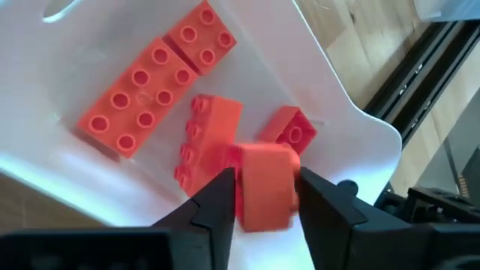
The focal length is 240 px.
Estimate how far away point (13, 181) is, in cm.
13.2
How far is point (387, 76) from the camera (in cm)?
28.3
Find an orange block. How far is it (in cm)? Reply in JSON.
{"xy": [212, 124], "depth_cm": 14.5}
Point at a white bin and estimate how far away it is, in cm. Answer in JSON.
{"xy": [67, 53], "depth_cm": 13.3}
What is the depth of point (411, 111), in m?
0.298
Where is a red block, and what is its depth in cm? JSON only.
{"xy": [289, 128], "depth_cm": 19.4}
